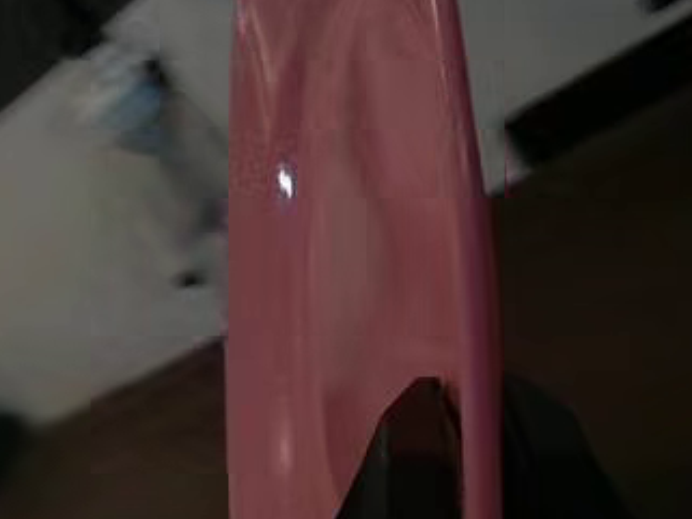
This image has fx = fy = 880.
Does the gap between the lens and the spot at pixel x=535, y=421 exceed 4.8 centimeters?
Yes.

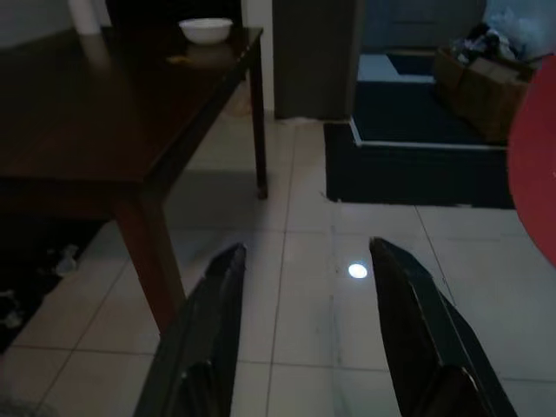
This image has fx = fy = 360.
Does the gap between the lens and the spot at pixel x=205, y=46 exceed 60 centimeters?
Yes.

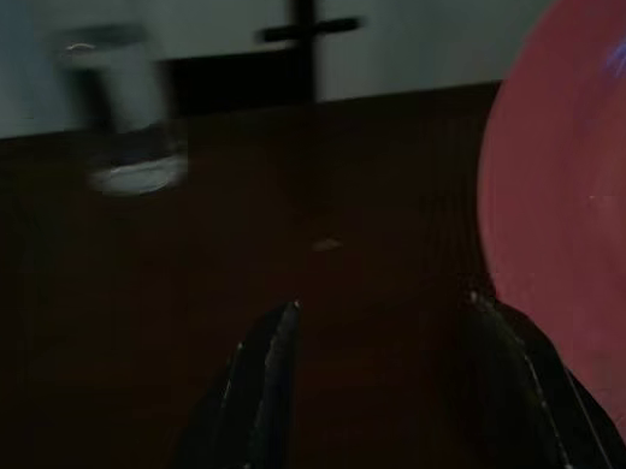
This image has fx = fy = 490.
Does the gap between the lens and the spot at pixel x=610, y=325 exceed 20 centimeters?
No.

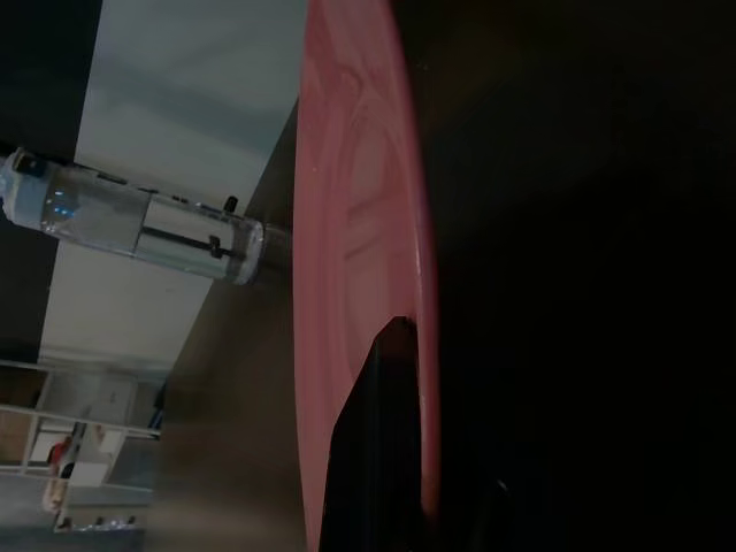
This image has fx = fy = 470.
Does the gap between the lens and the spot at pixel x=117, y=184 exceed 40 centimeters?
Yes.

